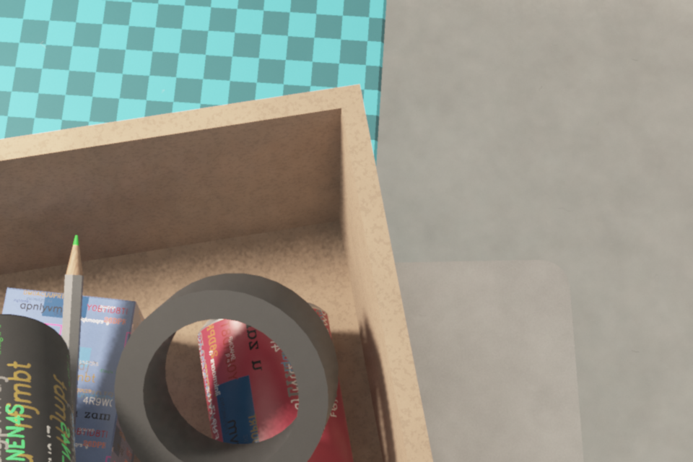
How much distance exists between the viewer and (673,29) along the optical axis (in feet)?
5.15

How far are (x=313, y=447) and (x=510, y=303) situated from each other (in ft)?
0.68

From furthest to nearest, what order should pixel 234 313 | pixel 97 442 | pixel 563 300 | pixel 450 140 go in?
pixel 450 140 → pixel 563 300 → pixel 97 442 → pixel 234 313

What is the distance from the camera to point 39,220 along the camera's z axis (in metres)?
0.76

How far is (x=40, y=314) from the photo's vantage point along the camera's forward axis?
74.0 cm

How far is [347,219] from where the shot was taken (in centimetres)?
76.5

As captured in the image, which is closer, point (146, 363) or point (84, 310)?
point (146, 363)

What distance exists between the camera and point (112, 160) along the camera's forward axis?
695 millimetres

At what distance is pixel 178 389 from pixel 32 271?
0.377ft

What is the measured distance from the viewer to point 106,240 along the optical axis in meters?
0.80

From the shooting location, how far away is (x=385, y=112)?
1532mm

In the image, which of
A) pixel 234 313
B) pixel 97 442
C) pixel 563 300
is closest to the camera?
pixel 234 313

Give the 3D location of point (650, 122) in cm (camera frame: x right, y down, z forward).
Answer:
(33.6, -12.0, 153.2)

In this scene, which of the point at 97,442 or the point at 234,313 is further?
the point at 97,442

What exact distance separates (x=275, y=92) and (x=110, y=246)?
0.481 ft

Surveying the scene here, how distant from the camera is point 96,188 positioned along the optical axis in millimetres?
726

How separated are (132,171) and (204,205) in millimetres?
73

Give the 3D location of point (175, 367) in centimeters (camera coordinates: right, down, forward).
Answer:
(-10.0, 8.0, 81.0)

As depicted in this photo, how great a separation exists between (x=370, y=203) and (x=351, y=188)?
34 millimetres

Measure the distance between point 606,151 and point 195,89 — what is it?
751mm

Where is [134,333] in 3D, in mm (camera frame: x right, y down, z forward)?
(-102, 49, 666)

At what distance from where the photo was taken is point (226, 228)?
0.82m

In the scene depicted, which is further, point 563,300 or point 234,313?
point 563,300
